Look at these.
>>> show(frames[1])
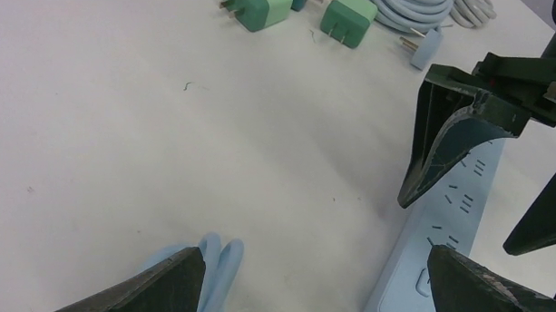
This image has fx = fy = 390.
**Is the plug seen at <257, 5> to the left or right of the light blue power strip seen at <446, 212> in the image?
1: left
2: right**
1

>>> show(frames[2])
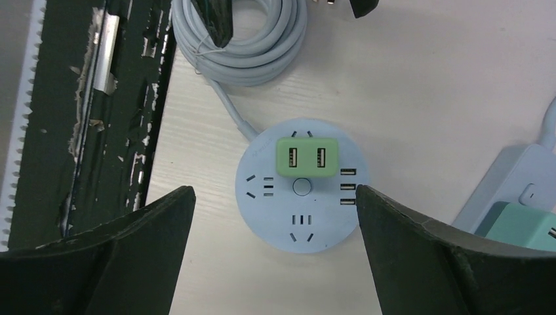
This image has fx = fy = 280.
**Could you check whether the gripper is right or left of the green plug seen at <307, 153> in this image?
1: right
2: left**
2

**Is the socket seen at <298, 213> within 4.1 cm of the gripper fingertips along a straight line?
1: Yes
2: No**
2

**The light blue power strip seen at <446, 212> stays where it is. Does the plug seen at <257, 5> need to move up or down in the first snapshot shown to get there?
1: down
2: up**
1

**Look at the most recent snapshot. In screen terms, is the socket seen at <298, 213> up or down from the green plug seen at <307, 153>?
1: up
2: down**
2

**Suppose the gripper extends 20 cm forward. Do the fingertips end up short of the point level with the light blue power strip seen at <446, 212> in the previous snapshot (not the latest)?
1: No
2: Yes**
1

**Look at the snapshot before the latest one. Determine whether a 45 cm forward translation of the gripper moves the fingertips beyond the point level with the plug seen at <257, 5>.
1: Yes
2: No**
1

